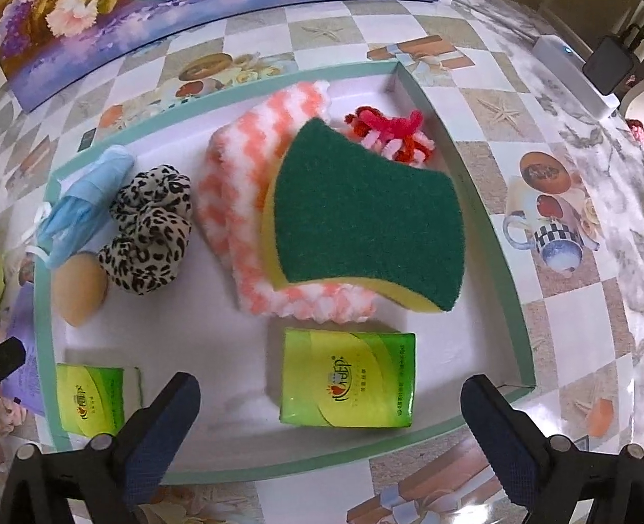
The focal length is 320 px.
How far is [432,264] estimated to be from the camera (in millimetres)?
139

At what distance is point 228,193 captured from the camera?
140 millimetres

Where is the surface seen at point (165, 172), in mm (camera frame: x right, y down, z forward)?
(-104, -61, 185)

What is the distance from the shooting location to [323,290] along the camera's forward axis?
6.08 inches

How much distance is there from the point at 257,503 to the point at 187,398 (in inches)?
4.27

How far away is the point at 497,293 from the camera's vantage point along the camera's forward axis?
0.506 feet

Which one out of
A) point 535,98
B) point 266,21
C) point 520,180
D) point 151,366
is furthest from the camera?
point 266,21

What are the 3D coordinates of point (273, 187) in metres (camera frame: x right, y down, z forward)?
(-0.020, -0.030, 0.123)

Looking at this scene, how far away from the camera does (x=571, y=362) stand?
0.507 feet

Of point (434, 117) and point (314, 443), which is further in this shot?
point (434, 117)

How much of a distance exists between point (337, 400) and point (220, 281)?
0.095 meters

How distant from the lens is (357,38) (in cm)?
24.2

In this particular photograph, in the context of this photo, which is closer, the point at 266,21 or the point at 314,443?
the point at 314,443

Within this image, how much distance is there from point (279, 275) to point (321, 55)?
0.222 m

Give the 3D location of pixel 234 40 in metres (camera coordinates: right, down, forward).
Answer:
(-0.089, -0.227, 0.253)

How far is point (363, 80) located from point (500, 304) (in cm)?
18.2

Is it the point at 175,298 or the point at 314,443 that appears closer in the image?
the point at 314,443

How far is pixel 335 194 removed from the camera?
0.126 m

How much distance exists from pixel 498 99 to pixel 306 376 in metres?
0.269

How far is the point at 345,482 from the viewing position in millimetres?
144

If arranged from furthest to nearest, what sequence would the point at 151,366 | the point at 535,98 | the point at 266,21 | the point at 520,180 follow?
the point at 266,21 > the point at 535,98 > the point at 520,180 > the point at 151,366

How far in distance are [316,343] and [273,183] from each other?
74 mm

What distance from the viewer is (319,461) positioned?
0.130 meters
